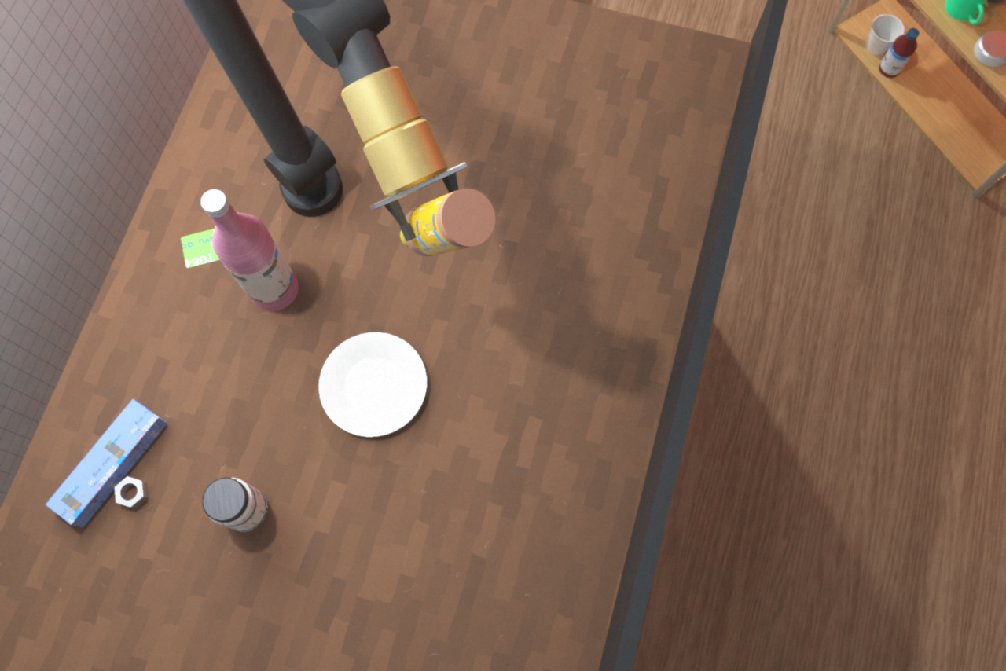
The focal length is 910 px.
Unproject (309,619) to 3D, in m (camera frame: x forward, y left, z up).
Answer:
(1.259, 0.268, -0.393)

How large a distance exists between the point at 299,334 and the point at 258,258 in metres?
0.189

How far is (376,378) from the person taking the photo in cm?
136.0

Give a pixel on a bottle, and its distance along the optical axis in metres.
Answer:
[450,223], 0.958 metres

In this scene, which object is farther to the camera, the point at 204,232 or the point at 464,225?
the point at 204,232

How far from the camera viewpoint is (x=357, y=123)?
1.009 meters

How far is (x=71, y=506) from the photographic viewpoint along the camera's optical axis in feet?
4.174

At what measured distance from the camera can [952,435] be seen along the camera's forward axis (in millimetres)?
2263

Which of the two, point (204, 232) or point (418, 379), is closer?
point (418, 379)

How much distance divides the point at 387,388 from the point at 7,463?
0.849 m

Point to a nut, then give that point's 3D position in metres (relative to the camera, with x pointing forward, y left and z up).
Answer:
(123,489), at (1.305, 0.543, -0.220)

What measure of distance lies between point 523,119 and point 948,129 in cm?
158.6

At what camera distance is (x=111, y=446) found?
1298 millimetres

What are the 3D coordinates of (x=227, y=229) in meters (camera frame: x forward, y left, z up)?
(1.171, 0.354, 0.136)

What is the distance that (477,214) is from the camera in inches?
38.24

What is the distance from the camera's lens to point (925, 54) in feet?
8.508

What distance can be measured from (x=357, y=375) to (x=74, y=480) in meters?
0.421

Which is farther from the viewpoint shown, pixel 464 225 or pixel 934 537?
pixel 934 537

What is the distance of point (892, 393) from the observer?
2298 mm
